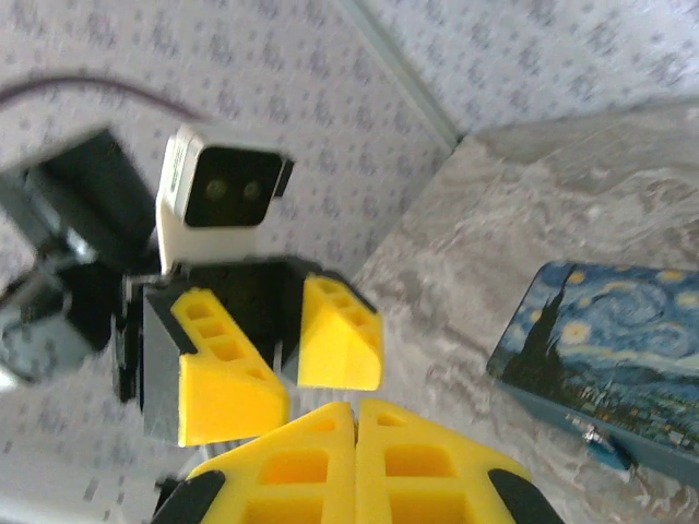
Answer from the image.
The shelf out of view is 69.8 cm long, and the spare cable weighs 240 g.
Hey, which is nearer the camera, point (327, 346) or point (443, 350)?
point (327, 346)
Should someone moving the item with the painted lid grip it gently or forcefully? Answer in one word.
Gently
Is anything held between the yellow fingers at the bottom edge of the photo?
No, nothing.
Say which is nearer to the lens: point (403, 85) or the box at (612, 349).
box at (612, 349)
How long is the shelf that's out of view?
69.8 cm
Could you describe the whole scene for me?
A robot arm with a black gripper, yellow fingers and a white-cased camera is seen on the left, while another pair of yellow fingers pokes in from the bottom. On the right, a box with a Starry Night style painting on its lid and a metal clasp sits on a grey marbled surface. The walls behind are covered in pale patterned wallpaper.
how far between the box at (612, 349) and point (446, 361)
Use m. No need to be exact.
0.22
